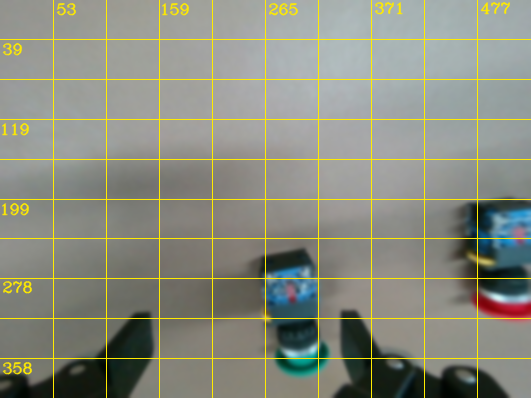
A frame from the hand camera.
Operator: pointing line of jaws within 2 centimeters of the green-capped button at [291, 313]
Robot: No.
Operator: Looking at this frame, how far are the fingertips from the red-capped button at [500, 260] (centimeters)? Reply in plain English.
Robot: 16.5 centimeters in a straight line.
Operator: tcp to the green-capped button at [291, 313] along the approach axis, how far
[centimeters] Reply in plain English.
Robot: Still 3.7 centimeters.
